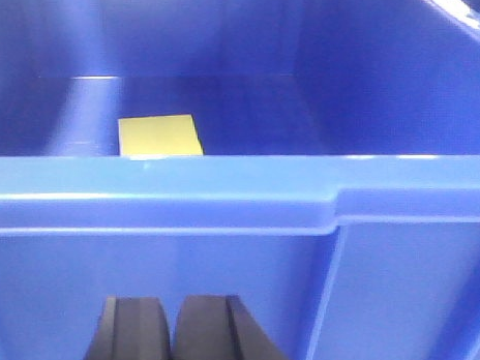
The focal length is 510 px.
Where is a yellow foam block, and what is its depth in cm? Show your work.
Location: (159, 136)
Edge pixels: (119, 139), (197, 134)
Apparent size = sqrt((197 - 119)^2 + (139 - 134)^2) = 78 px
True size ≈ 6.0 cm
Depth = focal length * true size / apparent size = 510 * 6.0 / 78 = 39.2 cm
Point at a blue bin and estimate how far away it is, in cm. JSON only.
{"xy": [152, 273], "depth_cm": 18.8}
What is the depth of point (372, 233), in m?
0.175
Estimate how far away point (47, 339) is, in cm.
21.9
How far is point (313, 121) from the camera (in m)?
0.512
